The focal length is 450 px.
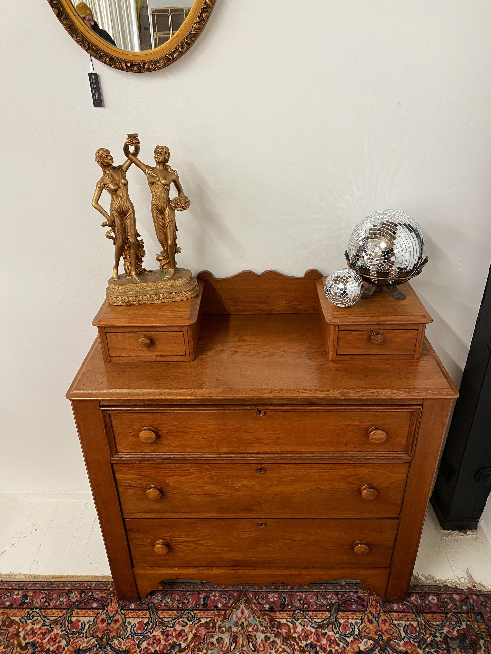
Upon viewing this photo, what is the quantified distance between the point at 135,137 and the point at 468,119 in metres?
1.00

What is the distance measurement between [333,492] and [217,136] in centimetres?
118

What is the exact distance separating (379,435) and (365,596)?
2.47ft

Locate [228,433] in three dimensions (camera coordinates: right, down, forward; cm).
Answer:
(-5, 32, 134)

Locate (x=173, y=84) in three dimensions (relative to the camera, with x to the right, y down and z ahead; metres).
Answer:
(-0.22, -0.73, 1.35)

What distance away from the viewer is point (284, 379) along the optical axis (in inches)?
50.5

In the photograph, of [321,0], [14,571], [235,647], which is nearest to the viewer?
[321,0]

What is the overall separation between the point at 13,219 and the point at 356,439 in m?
1.34

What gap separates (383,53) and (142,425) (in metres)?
1.29

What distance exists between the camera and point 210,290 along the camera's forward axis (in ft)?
5.27

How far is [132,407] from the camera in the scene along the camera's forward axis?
4.26 ft

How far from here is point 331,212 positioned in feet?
4.97

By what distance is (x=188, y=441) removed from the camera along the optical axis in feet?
4.44

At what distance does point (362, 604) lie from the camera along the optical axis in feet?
5.31

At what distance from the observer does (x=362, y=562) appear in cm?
155

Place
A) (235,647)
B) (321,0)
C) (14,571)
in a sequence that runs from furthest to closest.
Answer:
(14,571) → (235,647) → (321,0)

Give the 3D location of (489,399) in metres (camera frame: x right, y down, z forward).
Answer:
(0.86, 0.26, 1.59)

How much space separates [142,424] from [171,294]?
40 centimetres

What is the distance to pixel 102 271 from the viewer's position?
1619 mm

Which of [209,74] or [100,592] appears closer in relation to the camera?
[209,74]

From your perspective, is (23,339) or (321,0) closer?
(321,0)

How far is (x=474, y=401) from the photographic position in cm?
163

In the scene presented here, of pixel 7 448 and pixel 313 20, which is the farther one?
pixel 7 448
